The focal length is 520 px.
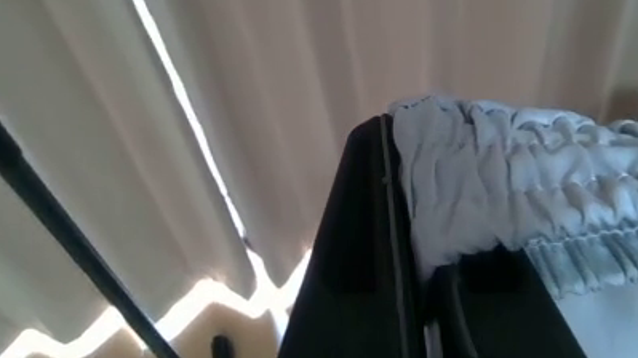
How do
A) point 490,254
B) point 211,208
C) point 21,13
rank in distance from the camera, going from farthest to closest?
point 211,208 → point 21,13 → point 490,254

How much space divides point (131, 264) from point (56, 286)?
154 millimetres

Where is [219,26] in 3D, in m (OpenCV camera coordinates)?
(-0.144, -0.223, 0.758)

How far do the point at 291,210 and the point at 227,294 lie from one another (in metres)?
0.29

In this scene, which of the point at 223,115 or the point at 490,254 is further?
the point at 223,115

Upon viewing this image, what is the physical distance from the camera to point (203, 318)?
1175mm

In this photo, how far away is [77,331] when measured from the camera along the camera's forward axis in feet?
3.86

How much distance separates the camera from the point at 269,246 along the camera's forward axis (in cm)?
110.0

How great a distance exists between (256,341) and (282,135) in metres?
0.48

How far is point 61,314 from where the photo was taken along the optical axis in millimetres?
1127

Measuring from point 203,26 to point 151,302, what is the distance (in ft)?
2.16

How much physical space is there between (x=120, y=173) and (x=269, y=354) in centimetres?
48.0

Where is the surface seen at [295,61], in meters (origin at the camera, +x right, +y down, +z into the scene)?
(-0.038, -0.187, 0.819)

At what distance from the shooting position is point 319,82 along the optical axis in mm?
852

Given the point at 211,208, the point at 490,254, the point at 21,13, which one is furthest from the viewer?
the point at 211,208

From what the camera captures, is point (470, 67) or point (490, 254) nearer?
point (490, 254)

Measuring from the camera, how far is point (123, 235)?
3.303 ft

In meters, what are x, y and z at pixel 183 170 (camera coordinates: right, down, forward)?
(-0.236, -0.016, 0.926)

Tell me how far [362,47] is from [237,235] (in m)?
0.47

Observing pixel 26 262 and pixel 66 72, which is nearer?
pixel 66 72

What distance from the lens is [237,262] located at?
1.12 metres

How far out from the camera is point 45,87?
0.78m

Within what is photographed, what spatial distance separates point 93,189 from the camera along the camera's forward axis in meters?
0.92
